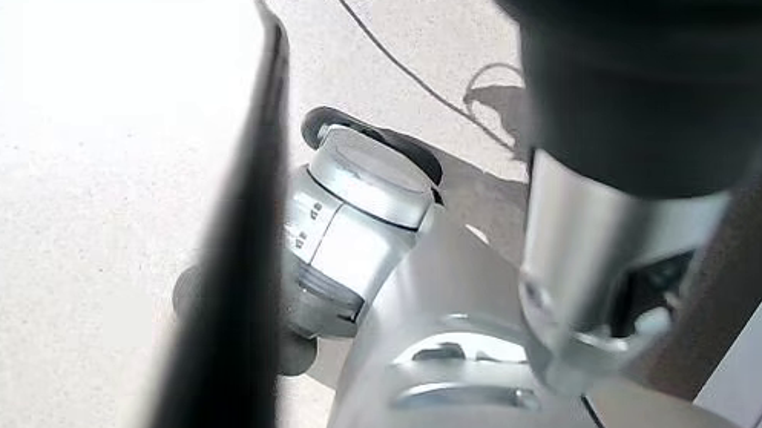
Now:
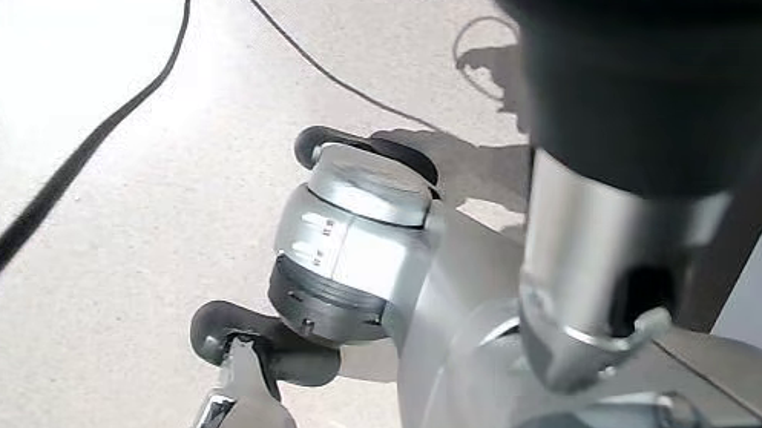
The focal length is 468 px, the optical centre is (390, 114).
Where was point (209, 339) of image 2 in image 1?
[186, 305]
